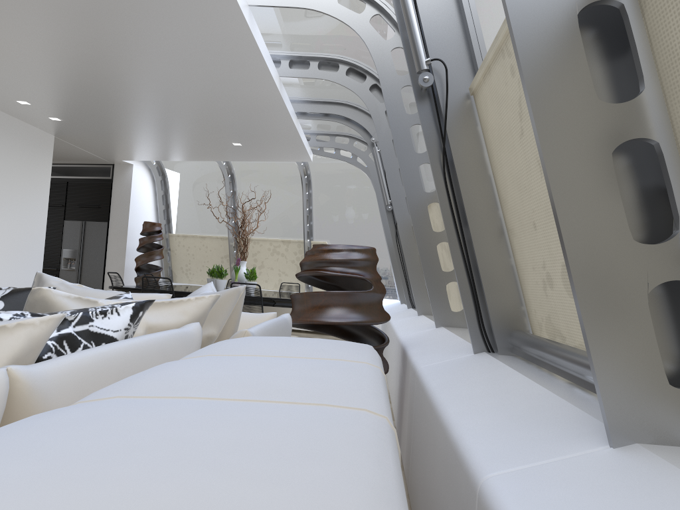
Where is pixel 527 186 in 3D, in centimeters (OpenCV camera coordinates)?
(69, -25, 217)

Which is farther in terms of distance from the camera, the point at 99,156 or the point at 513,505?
the point at 99,156

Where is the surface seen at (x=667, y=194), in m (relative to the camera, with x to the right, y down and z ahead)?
(0.71, -0.13, 1.27)

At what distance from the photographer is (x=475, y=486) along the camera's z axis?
1.23m

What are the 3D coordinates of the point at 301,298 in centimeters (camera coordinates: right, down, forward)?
(-23, 26, 349)

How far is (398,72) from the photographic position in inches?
205

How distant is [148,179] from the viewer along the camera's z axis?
449 inches

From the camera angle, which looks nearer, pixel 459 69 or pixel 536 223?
pixel 536 223

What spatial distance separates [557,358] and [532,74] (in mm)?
1089

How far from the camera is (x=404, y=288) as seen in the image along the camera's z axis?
7.33m

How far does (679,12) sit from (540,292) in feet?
4.62

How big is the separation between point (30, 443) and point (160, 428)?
117 millimetres

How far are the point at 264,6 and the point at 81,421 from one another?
4.34 m

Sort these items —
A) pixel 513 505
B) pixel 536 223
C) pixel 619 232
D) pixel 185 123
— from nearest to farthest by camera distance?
pixel 513 505
pixel 619 232
pixel 536 223
pixel 185 123

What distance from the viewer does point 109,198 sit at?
11.1 metres

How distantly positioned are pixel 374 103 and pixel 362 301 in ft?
10.0

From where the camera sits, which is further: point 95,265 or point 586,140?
point 95,265

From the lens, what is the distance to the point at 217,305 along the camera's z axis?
6.67 ft

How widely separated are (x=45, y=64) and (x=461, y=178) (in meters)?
4.78

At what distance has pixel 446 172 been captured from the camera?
2757 millimetres

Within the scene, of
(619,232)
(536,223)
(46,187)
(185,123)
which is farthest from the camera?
(46,187)

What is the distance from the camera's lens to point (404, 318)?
19.5ft

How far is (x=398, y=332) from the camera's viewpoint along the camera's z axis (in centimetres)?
467
